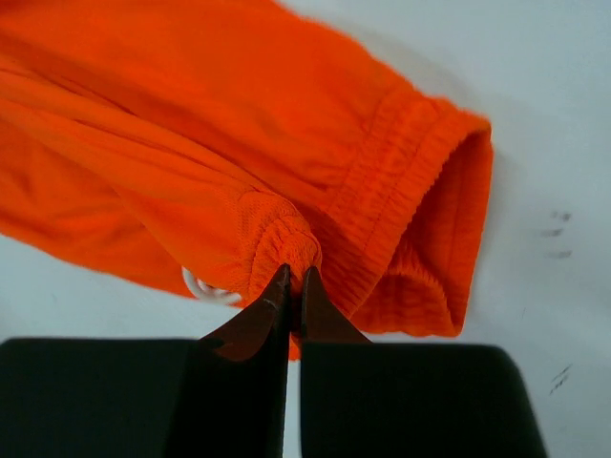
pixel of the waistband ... 401,191
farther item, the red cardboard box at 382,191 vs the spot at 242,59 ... Not in this picture.
